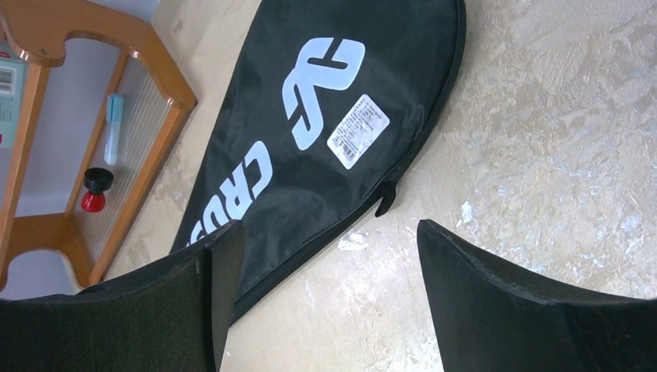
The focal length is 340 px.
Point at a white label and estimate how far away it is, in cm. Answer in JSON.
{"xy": [359, 129], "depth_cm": 28.5}
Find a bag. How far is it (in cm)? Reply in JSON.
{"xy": [345, 71], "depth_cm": 28.2}
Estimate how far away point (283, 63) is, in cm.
32.4
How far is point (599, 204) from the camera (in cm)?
21.2
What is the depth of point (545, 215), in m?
0.23
